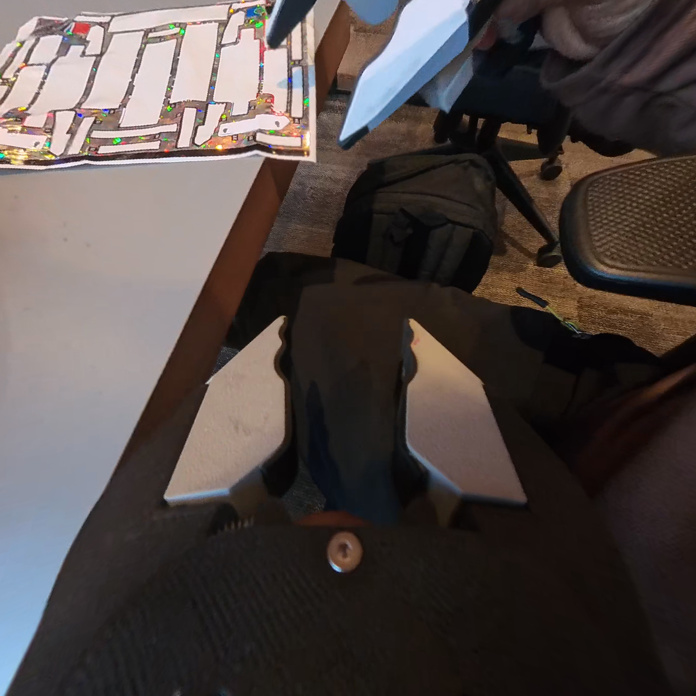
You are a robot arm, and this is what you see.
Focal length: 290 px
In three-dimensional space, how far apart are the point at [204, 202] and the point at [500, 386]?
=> Around 19.2 centimetres
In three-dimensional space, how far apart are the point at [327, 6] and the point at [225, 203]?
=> Around 19.2 centimetres
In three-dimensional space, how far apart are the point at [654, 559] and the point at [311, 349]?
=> Around 18.4 centimetres
